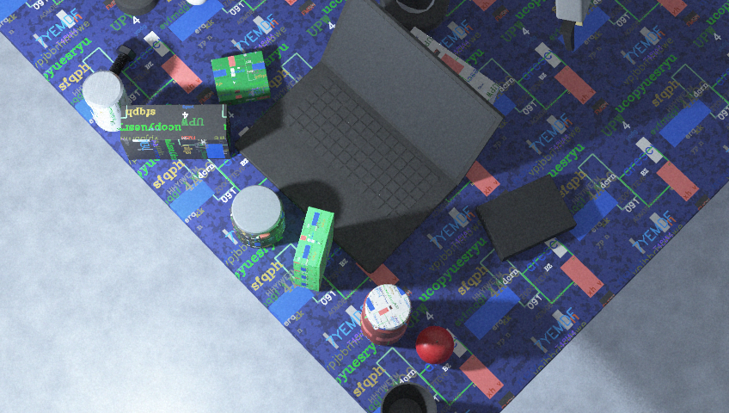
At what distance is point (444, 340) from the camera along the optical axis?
2.00 m

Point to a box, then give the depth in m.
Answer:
[175,132], 2.025 m

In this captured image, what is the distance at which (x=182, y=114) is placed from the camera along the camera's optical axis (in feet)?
6.67

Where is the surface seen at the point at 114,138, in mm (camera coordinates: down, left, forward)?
(-115, 425, 2124)

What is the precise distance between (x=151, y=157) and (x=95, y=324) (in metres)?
0.99

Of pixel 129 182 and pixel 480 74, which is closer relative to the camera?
pixel 480 74

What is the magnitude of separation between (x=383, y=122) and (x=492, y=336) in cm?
40.8

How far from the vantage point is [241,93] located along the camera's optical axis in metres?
2.13

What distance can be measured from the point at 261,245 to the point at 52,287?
3.651 ft

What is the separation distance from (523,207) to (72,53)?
0.82m

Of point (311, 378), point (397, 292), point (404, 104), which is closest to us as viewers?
point (397, 292)

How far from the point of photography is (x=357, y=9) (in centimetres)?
203.0

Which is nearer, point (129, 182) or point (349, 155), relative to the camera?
point (349, 155)

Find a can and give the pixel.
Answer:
[105,99]

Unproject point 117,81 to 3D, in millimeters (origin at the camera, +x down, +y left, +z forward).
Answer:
(-203, 401, 2023)

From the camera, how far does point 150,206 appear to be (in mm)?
3063

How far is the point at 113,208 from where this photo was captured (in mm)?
3058

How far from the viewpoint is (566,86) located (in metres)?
2.19

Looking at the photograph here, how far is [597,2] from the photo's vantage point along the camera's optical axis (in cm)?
223.2
